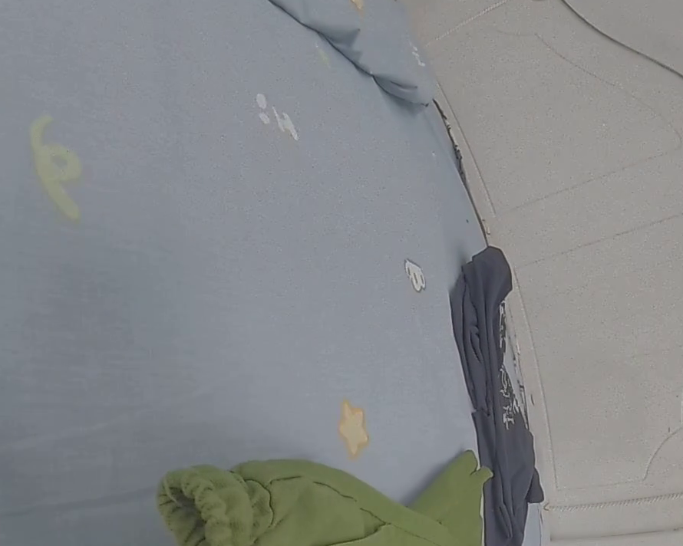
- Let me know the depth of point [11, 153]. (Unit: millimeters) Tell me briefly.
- In this image, the depth of point [11, 153] is roughly 124 millimeters.
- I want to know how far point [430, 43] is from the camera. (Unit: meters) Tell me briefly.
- The camera is separated from point [430, 43] by 1.136 meters.
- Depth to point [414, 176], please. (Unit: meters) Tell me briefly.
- Relative to the camera, point [414, 176] sits at a depth of 0.610 meters.
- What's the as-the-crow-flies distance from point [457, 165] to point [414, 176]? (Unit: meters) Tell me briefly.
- A string stretched from point [457, 165] to point [414, 176] would measure 0.419 meters.
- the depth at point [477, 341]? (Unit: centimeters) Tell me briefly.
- Point [477, 341] appears at a camera distance of 57.0 centimeters.
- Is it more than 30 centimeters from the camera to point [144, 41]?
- No.
